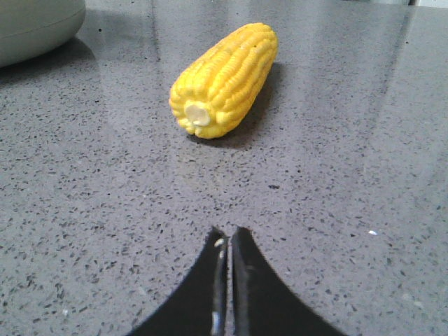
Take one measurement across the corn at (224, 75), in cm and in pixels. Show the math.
Physical size ≈ 5.1 cm
Edges: (206, 52), (251, 108)
Size in the image = √((251 - 206)² + (108 - 52)²) = 72 px
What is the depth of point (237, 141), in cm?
23.7
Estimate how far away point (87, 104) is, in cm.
27.4
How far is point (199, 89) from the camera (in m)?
0.209
